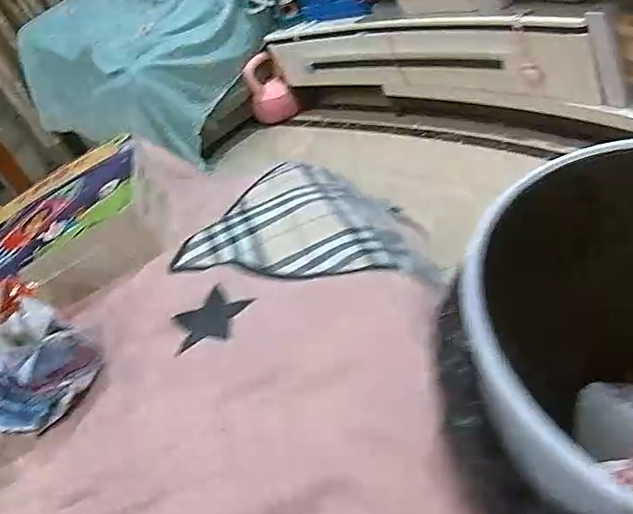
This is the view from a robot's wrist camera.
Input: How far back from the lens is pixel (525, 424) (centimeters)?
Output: About 13.1 centimeters
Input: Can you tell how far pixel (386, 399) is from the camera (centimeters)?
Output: About 19.2 centimeters
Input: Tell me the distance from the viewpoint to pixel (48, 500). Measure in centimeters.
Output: About 21.0 centimeters
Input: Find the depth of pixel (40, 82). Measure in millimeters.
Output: About 2091 millimeters
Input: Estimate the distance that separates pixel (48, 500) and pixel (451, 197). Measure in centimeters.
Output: About 113.5 centimeters
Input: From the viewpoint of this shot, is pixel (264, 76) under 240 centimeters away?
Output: Yes
